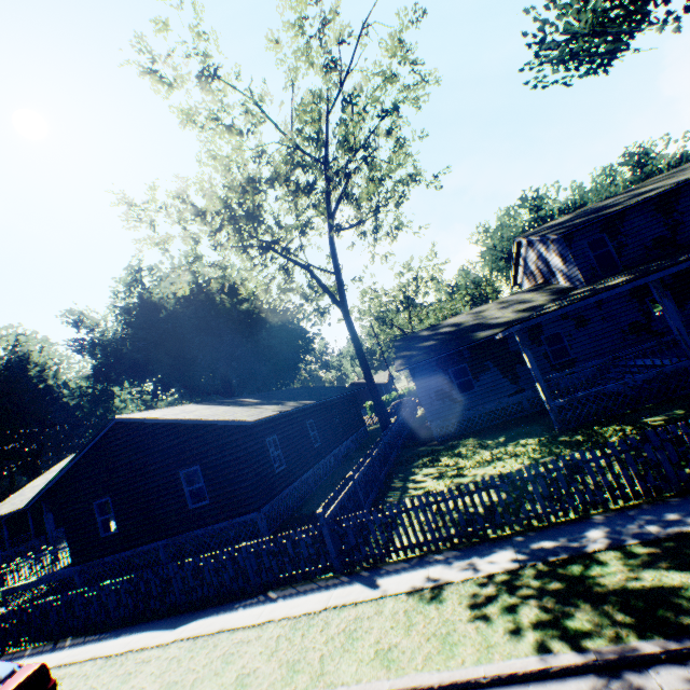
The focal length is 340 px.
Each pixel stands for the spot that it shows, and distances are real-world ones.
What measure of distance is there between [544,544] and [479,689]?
124 inches

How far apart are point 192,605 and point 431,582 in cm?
714

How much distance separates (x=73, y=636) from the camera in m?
10.5

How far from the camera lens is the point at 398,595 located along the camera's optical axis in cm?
674

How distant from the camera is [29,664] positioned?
270 inches

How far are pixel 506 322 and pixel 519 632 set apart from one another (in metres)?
15.7

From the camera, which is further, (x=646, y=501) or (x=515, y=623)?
(x=646, y=501)

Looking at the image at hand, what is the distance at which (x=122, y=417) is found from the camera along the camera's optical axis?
1490cm

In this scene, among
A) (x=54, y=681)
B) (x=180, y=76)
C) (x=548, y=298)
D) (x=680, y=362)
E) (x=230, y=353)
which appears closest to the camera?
(x=54, y=681)

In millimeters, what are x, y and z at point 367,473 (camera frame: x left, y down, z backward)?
(-864, 5036, -13484)

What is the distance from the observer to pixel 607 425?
12148 mm

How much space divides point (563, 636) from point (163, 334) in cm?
3430

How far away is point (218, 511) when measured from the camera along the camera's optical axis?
1409 centimetres

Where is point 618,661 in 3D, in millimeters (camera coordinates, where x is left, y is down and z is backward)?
(-3228, 3737, -4074)

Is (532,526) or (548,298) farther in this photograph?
(548,298)

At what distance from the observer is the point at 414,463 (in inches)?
660

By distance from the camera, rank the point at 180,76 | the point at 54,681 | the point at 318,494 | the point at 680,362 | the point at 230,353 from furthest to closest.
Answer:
1. the point at 230,353
2. the point at 180,76
3. the point at 318,494
4. the point at 680,362
5. the point at 54,681

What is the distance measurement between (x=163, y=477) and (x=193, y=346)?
23719 mm

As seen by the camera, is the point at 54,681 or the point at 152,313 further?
the point at 152,313

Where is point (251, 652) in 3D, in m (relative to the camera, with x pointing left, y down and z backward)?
(1.79, 5.92, -6.63)

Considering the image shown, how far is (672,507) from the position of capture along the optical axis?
6.41 metres

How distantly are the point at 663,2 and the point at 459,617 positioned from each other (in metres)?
24.8

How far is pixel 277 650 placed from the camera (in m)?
6.42
